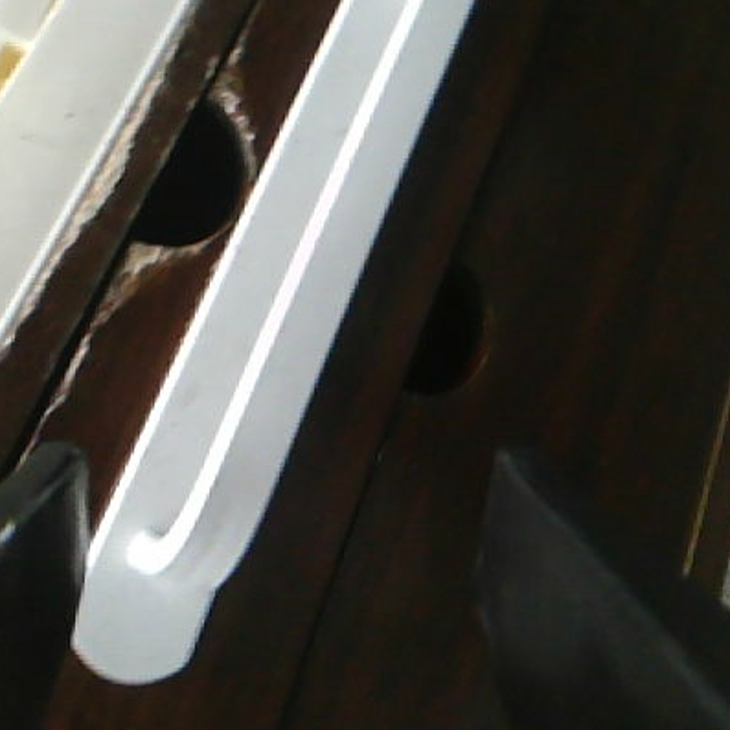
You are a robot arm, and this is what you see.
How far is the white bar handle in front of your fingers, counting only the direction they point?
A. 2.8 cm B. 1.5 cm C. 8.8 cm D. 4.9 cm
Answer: C. 8.8 cm
